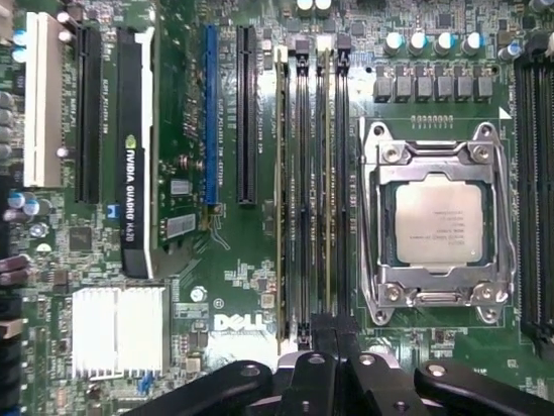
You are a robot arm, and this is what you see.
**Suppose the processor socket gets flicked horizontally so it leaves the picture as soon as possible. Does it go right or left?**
right

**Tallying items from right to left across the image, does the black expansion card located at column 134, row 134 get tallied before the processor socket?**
no

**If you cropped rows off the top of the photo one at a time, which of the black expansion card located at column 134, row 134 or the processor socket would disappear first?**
the black expansion card

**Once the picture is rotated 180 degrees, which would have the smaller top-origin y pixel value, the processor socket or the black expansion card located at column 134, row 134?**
the processor socket

